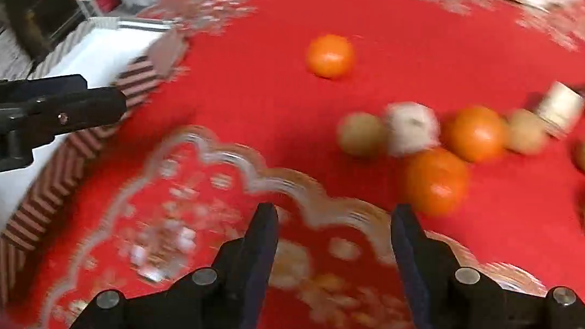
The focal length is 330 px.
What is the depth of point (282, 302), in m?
0.15
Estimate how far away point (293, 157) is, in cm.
20.8
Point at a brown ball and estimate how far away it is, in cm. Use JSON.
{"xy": [526, 138], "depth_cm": 16.6}
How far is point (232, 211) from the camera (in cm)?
19.0
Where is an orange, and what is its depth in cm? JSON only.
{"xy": [435, 175], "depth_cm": 15.4}
